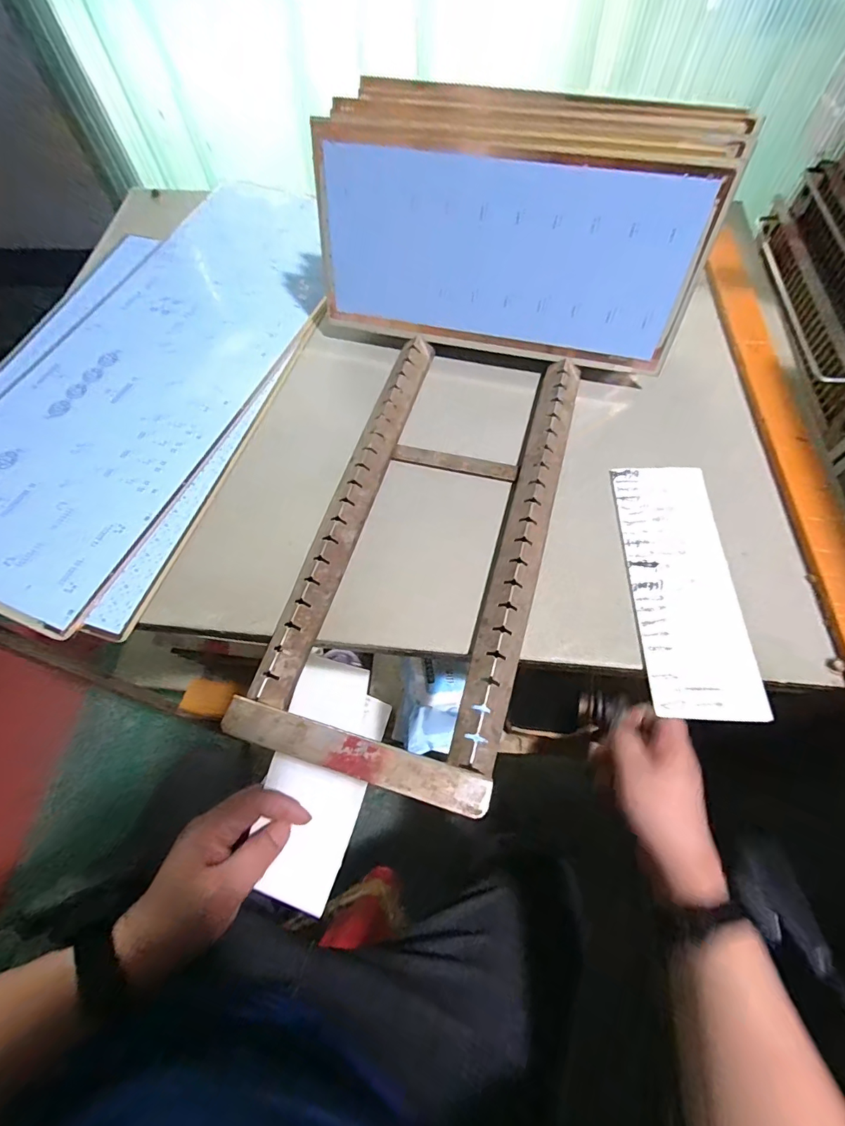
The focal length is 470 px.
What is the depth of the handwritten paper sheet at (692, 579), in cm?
36.0
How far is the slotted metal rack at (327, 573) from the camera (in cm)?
38.0
